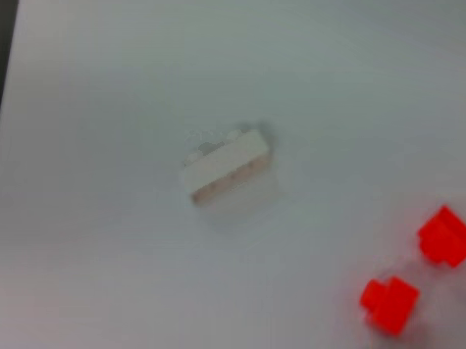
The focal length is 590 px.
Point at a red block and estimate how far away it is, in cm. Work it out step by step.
Position in the image: (446, 240)
Edges: (428, 259), (463, 222)
Apparent size = √((463 − 428)² + (259 − 222)²) = 51 px
Actual size ≈ 1.7 cm
Distance = focal length × actual size / apparent size = 590 × 1.7 / 51 = 19.7 cm
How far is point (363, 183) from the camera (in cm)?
21.2
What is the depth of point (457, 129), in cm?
21.8
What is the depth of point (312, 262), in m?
0.203
